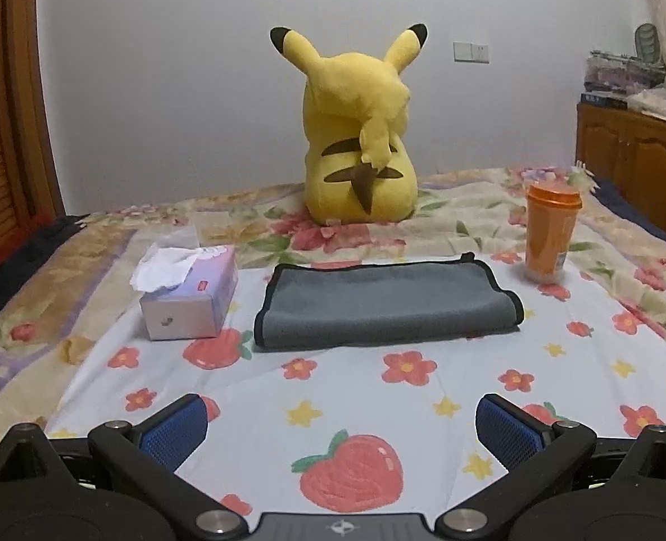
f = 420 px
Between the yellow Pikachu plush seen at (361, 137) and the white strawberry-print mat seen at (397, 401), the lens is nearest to the white strawberry-print mat.
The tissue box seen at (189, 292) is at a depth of 0.454 m.
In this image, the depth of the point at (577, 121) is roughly 1.773 m.
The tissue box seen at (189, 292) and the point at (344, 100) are 0.482 m apart.
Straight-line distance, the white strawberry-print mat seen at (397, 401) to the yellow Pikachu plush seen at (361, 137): 0.548 m.
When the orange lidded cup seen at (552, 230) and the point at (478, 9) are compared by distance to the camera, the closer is the orange lidded cup seen at (552, 230).
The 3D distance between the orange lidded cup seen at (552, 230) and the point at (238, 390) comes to 0.442 m.
